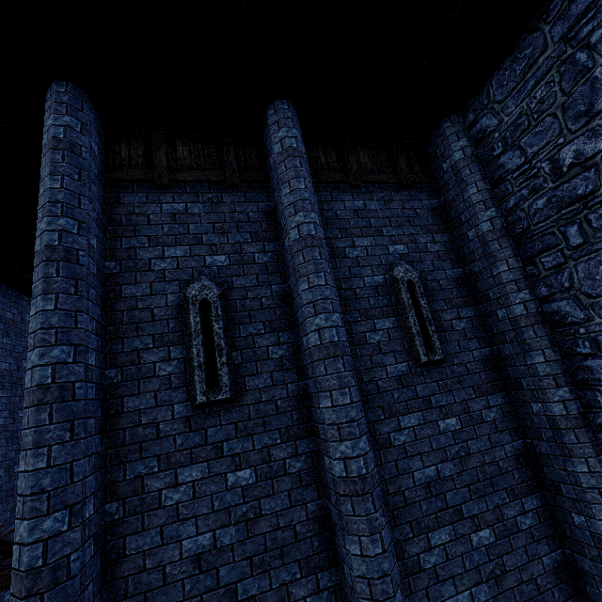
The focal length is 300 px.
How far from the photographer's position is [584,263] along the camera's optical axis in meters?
4.12

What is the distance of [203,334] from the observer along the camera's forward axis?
4133mm

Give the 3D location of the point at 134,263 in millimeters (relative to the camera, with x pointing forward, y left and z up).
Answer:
(4297, 2370, 530)

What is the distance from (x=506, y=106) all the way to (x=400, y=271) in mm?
3150

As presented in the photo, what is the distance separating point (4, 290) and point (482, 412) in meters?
12.5

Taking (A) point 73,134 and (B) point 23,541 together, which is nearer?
(B) point 23,541

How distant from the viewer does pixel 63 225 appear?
3.43 metres

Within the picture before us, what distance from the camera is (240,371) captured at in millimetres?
4172

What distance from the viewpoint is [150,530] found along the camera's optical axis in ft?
11.2

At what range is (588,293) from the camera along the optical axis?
13.5 feet

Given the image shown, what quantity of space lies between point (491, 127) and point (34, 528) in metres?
7.93

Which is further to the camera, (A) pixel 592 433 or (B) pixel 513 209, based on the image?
(B) pixel 513 209

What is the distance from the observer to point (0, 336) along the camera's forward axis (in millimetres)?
8516

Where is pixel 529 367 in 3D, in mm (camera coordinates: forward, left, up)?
(4668, -3537, -1028)

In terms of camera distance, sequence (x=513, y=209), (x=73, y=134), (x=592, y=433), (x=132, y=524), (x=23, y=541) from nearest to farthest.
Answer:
(x=23, y=541) < (x=132, y=524) < (x=73, y=134) < (x=592, y=433) < (x=513, y=209)

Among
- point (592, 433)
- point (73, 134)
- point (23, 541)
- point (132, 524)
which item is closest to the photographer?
point (23, 541)

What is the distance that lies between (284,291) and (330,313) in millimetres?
1104

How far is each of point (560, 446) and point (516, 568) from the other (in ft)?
5.89

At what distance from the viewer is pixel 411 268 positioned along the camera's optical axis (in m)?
5.29

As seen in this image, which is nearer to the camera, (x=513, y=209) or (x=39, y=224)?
(x=39, y=224)

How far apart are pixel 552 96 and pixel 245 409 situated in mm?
6154

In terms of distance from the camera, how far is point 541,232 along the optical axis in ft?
15.1

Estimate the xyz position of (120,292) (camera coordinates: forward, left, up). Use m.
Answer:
(4.13, 2.47, 0.12)
